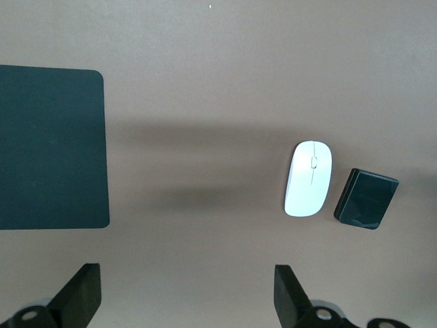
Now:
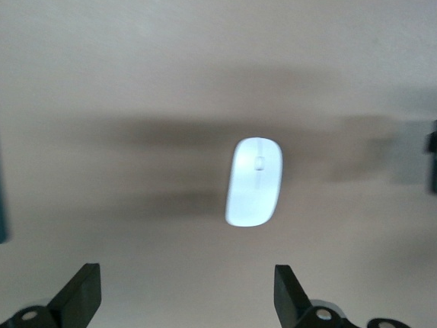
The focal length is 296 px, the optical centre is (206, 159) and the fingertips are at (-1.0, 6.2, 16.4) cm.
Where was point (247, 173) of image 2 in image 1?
[303, 170]
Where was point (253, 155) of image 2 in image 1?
[309, 155]
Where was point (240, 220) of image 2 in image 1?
[294, 210]
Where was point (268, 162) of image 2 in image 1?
[321, 162]
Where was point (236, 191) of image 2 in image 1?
[293, 185]
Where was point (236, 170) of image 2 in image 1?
[294, 167]
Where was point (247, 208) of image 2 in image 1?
[301, 200]
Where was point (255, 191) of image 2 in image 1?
[309, 185]
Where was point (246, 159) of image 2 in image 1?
[303, 158]
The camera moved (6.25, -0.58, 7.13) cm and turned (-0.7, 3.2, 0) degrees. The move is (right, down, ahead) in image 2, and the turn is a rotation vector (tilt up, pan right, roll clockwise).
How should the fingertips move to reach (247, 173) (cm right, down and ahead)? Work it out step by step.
In image 1: (303, 170)
Lens distortion: small
Corrected for the turn = (303, 170) rotated by (0.7, -3.2, 0) degrees = (285, 166)
Parallax in x = 285 − 247 = 38 px
Pixels from centre = 285 − 206 = 79 px
Depth = (focal length × move right − pixels from centre × move ahead) ÷ parallax = (296 × 6.25 − 79 × 7.13) ÷ 38 = (1850 − 563.27) ÷ 38 = 1286.73 ÷ 38 = 33.9 cm
Right of the camera = (x − centre x) × depth ÷ focal length = (247 − 206) × 33.9 ÷ 296 = 4.7 cm
Down from the camera = (y − centre y) × depth ÷ focal length = (173 − 159) × 33.9 ÷ 296 = 1.6 cm
Offset = (right, down, depth) − fingertips = (4.7, 1.6, 33.9) − (-1.0, 6.2, 16.4) = (5.7, -4.6, 17.5) cm
Between the fingers? no
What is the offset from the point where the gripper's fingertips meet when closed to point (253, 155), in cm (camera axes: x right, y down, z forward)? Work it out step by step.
In image 1: (309, 155)
Lens distortion: small
Corrected for the turn = (309, 155) rotated by (0.7, -3.2, 0) degrees = (291, 151)
Parallax in x = 291 − 253 = 38 px
Pixels from centre = 291 − 206 = 85 px
Depth = (focal length × move right − pixels from centre × move ahead) ÷ parallax = (296 × 6.25 − 85 × 7.13) ÷ 38 = (1850 − 606.05) ÷ 38 = 1243.95 ÷ 38 = 32.7 cm
Right of the camera = (x − centre x) × depth ÷ focal length = (253 − 206) × 32.7 ÷ 296 = 5.2 cm
Down from the camera = (y − centre y) × depth ÷ focal length = (155 − 159) × 32.7 ÷ 296 = -0.4 cm
Offset = (right, down, depth) − fingertips = (5.2, -0.4, 32.7) − (-1.0, 6.2, 16.4) = (6.2, -6.6, 16.3) cm
Between the fingers? no
